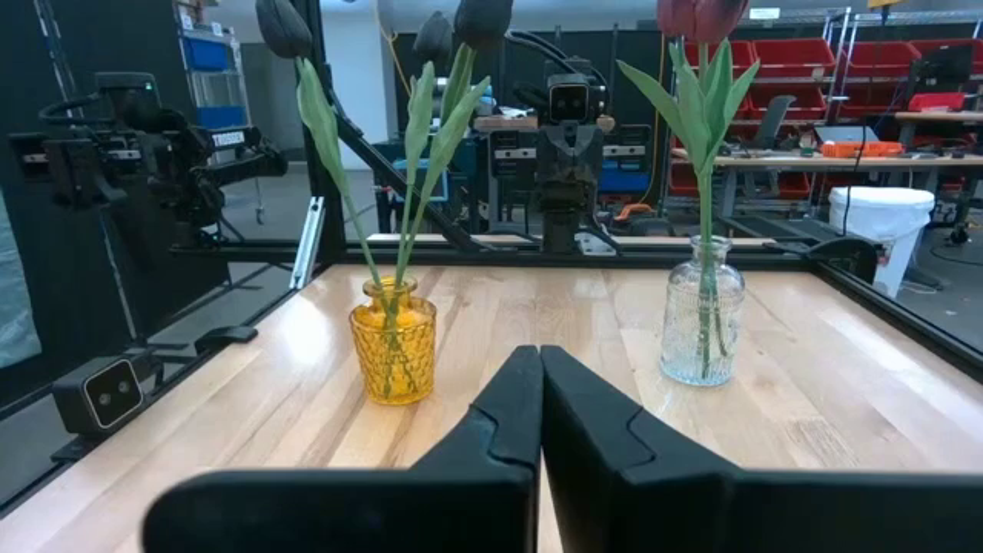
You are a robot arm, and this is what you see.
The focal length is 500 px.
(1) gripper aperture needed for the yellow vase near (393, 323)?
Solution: 64 millimetres
